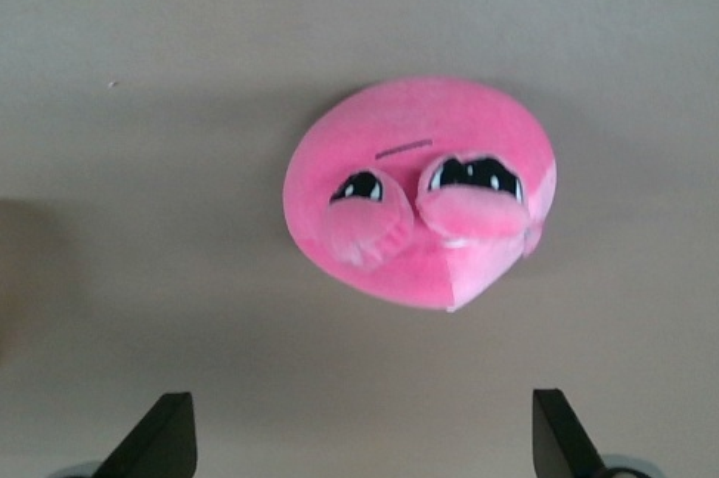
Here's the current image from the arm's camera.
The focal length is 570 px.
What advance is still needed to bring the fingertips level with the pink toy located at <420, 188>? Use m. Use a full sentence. To be level with the pink toy located at <420, 188>, the gripper must still advance 0.139 m.
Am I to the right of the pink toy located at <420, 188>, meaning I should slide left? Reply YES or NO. NO
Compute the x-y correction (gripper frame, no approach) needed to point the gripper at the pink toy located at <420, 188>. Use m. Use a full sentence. To center the pink toy located at <420, 188> on the tool axis, the gripper moves 0.021 m to the right and 0.046 m up.
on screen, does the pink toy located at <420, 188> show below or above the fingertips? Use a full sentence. The pink toy located at <420, 188> appears above the fingertips in the photo.
